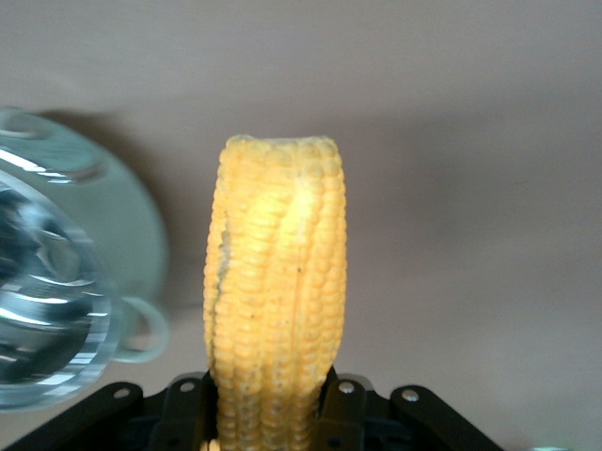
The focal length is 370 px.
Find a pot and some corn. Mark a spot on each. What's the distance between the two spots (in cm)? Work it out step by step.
Pot: pixel (47, 309), depth ≈ 33.7 cm
Corn: pixel (276, 309), depth ≈ 10.7 cm
Offset in the image plane ≈ 23.7 cm
Depth offset = 33.7 - 10.7 = 23.0 cm
Total distance = √(offset in the image plane² + depth offset²) = √(23.7² + 23.0²) = 33.0 cm
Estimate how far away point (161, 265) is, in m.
0.393
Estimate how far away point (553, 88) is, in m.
0.353
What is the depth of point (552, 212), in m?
0.404
